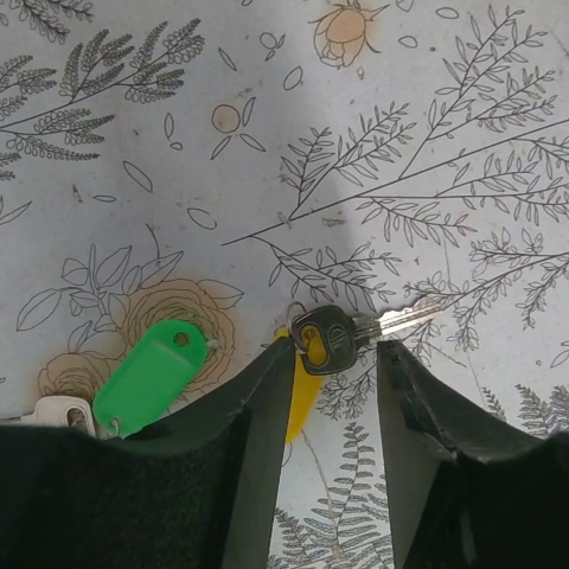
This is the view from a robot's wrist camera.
> Which way should I push the green key seen at (168, 355) to get it farther from the yellow key seen at (308, 384): left or right, from the camera's view?
left
> Moving from the yellow key seen at (308, 384) to the green key seen at (168, 355), does the horizontal pixel coordinate increase?
no
